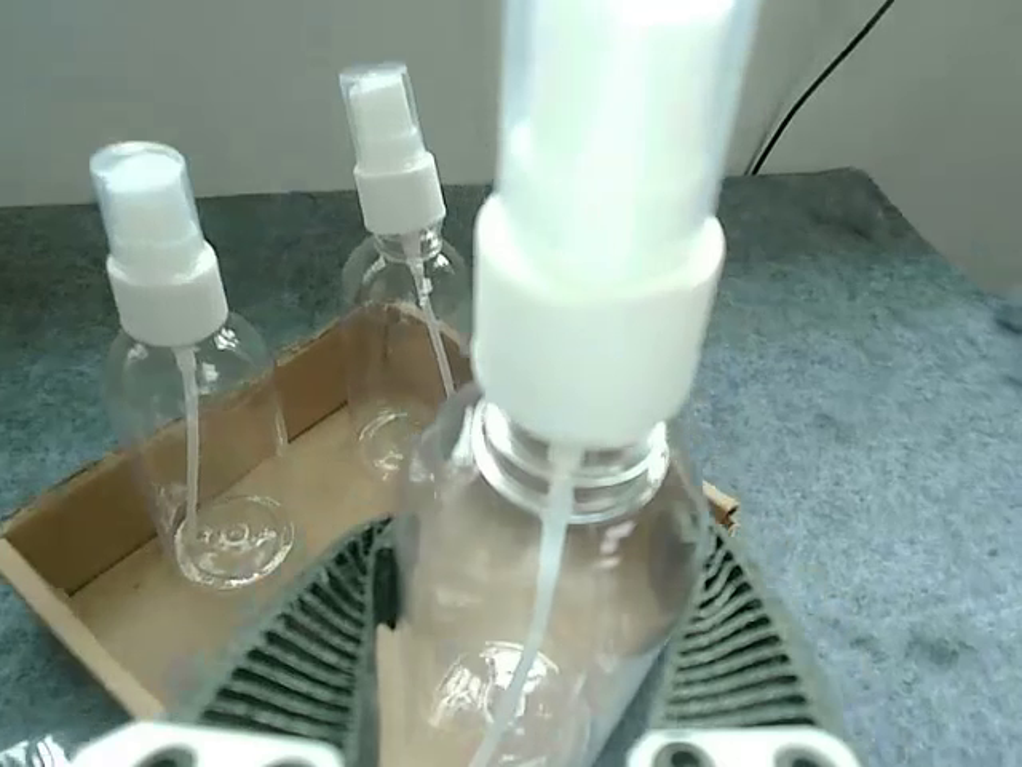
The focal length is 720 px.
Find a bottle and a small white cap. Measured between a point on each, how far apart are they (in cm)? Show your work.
Bottle: pixel (197, 416), depth: about 18.0 cm
Small white cap: pixel (395, 168), depth: about 19.0 cm
Difference in the image plane: about 8.0 cm
Depth difference = 19.0 - 18.0 = 1.0 cm
Total distance = sqrt(difference in the image plane^2 + depth difference^2) = sqrt(8.0^2 + 1.0^2) = 8.1 cm
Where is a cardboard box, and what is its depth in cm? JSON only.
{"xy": [83, 558], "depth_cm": 21.7}
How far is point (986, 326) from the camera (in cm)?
39.9
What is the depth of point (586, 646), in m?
0.105
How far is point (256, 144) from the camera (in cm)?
37.3
